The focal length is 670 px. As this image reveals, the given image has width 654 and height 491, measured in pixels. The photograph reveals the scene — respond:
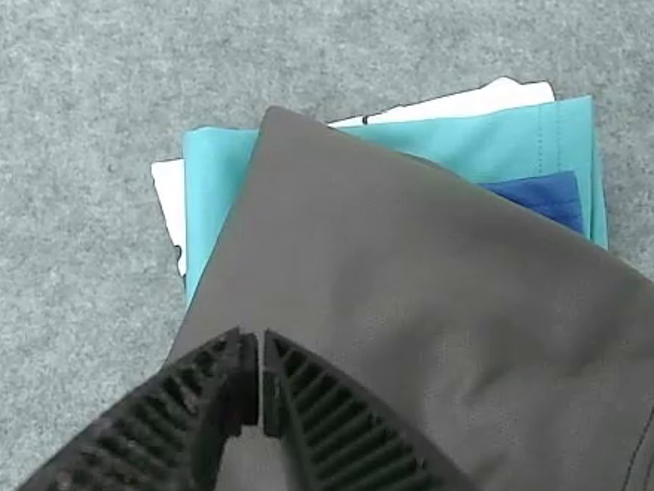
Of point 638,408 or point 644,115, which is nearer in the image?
point 638,408

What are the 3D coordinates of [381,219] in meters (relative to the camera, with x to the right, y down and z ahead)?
(0.019, -0.009, 0.237)

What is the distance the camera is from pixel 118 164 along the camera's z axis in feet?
0.968

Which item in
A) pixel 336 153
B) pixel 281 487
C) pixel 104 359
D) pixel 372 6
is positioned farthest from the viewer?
pixel 372 6

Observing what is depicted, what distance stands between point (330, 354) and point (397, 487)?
0.128 metres

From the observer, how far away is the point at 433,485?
0.094m

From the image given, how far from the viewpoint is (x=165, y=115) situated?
300 mm

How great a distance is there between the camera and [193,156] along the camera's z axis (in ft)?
0.878

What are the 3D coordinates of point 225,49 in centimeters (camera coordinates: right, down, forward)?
(-4.6, -8.9, 30.8)

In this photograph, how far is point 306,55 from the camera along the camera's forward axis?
31.0cm

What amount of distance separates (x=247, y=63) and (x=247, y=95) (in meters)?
0.015

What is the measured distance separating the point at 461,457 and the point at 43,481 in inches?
6.27

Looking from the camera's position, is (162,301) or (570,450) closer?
(570,450)

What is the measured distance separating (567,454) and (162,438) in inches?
6.42

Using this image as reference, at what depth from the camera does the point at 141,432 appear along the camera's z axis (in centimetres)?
10.1

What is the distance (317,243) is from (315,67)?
110mm

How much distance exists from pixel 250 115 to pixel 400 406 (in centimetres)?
15.0

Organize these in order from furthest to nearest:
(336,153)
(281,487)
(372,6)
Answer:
(372,6) > (336,153) > (281,487)

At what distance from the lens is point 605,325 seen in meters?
0.234

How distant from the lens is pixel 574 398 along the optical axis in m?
0.227

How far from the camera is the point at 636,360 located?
0.765 ft

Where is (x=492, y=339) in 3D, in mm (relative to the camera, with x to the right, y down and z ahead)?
(55, 31, 227)

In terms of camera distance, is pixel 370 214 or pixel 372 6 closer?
pixel 370 214
